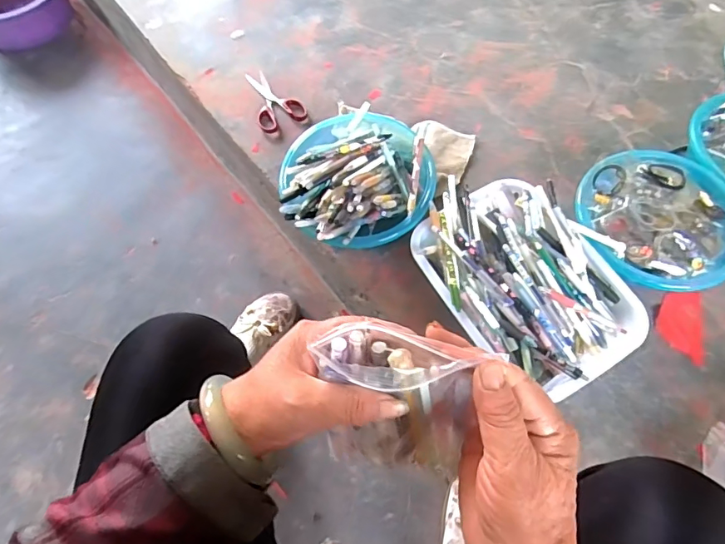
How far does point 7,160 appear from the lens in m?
1.02

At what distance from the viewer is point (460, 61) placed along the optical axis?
35.85 inches

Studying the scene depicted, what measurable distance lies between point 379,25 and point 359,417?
0.89 m

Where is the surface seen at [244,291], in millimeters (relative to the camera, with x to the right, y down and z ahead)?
(-220, 36, 900)

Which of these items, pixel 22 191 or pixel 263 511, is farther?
pixel 22 191

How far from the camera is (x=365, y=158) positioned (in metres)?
0.69

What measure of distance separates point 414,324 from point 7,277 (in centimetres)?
74.9

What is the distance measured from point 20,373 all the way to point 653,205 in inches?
40.63

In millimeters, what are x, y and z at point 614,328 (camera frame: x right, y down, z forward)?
(327, 74, 617)

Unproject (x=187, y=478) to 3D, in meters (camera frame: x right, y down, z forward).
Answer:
(-0.099, 0.117, 0.274)

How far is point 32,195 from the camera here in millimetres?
1002

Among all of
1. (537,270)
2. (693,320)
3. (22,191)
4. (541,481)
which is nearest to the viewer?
(541,481)

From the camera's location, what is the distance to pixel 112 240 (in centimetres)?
94.8

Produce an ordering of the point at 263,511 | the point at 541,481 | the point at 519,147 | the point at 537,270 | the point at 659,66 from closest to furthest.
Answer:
1. the point at 541,481
2. the point at 263,511
3. the point at 537,270
4. the point at 519,147
5. the point at 659,66

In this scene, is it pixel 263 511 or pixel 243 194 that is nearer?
pixel 263 511

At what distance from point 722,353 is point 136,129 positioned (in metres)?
1.15

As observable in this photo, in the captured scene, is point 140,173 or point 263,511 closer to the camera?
point 263,511

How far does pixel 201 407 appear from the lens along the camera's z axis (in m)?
0.30

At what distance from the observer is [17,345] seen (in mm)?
854

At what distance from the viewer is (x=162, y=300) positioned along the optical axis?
0.89 m

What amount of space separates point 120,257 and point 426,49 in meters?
0.71

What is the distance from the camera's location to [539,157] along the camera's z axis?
2.599 ft

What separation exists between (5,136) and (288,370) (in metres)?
1.10
